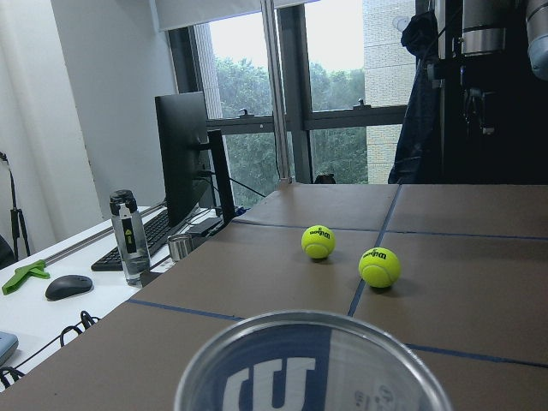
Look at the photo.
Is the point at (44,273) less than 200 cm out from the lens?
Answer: yes
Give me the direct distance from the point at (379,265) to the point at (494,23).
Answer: Estimated: 46.2 cm.
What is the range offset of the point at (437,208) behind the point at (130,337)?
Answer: That's about 40.6 cm.
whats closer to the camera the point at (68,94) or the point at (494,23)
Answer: It's the point at (494,23).
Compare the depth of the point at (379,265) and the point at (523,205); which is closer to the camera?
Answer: The point at (379,265) is closer to the camera.
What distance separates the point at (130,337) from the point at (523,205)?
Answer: Around 92.2 cm.
